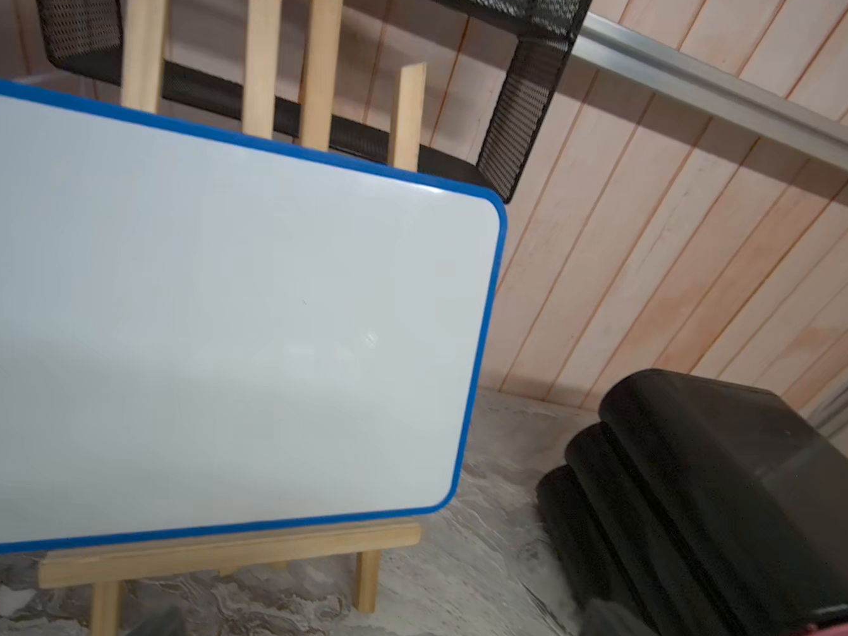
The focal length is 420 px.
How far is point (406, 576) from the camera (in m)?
0.359
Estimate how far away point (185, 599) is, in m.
0.300
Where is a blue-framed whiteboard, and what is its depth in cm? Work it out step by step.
Location: (182, 309)
Opposite edges: (113, 542), (193, 123)
Apparent size = sqrt((193 - 113)^2 + (542 - 123)^2) = 427 px
Physical size: about 19.2 cm
Depth = focal length * physical size / apparent size = 420 * 19.2 / 427 = 18.9 cm
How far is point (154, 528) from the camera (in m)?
0.223
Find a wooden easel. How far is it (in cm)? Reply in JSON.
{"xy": [227, 559], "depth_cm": 24.6}
